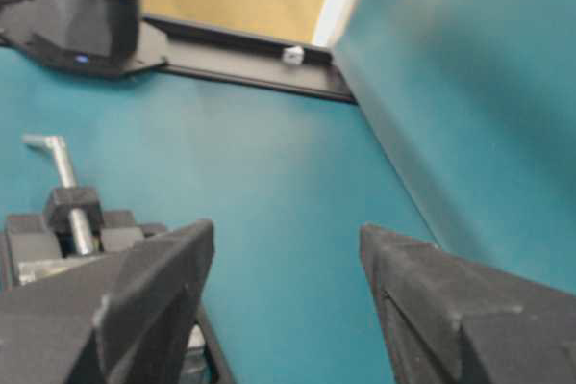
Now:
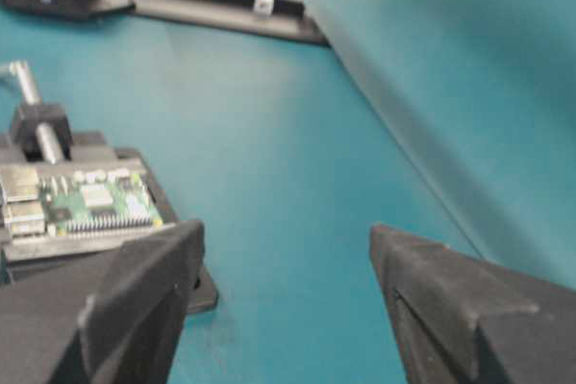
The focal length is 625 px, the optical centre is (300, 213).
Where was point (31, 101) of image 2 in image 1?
[66, 185]
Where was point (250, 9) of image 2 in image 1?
[279, 58]
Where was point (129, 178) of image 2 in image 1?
hidden
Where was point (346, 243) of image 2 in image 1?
[363, 327]
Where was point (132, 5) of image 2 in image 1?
[164, 62]
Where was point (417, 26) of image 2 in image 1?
[442, 97]
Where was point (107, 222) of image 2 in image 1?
hidden
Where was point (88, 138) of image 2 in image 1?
[118, 217]
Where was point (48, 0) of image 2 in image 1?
[84, 59]
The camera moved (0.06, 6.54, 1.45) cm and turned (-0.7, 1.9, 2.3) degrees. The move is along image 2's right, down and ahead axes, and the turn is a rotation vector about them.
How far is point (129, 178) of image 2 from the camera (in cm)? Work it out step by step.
Match in image 1: hidden, so can't triangulate
Estimated depth ≈ 42.2 cm
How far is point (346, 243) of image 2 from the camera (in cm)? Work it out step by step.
Match in image 1: (363, 327)
Lens distortion: small
Corrected for the turn = (363, 327) rotated by (0.7, -1.9, -2.3) degrees = (346, 317)
Parallax in y = 317 − 243 = 74 px
Pixels from centre = 317 − 213 = 104 px
Depth = (focal length × move down − pixels from centre × move ahead) ÷ parallax = (625 × 6.54 − 104 × 1.45) ÷ 74 = (4087.5 − 150.8) ÷ 74 = 3936.7 ÷ 74 = 53.2 cm
